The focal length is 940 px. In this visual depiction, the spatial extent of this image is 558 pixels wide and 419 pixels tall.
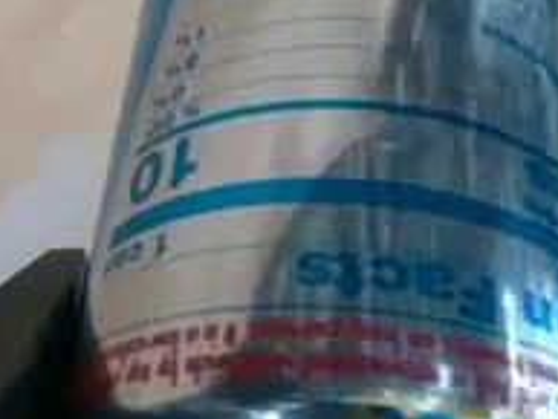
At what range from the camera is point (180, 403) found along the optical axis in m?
0.077

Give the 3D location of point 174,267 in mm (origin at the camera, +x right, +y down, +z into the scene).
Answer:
(-9, 5, 83)

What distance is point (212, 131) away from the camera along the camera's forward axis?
0.292 feet

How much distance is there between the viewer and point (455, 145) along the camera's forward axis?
8.7 centimetres

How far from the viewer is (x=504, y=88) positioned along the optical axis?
0.305 feet

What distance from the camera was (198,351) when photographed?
78mm

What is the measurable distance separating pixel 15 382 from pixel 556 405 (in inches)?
1.76

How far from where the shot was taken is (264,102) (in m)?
0.089

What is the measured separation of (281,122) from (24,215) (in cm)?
29.2

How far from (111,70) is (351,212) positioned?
268mm

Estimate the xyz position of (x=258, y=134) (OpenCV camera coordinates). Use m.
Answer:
(-0.002, -0.007, 0.087)

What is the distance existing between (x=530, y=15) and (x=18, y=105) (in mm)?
255

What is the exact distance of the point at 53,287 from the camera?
3.68 inches

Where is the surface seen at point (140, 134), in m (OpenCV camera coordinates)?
(-0.014, -0.008, 0.095)

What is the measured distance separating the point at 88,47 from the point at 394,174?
0.258 metres

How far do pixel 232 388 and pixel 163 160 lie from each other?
0.082ft

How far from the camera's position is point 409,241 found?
81 mm

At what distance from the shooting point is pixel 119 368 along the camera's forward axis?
0.266 feet
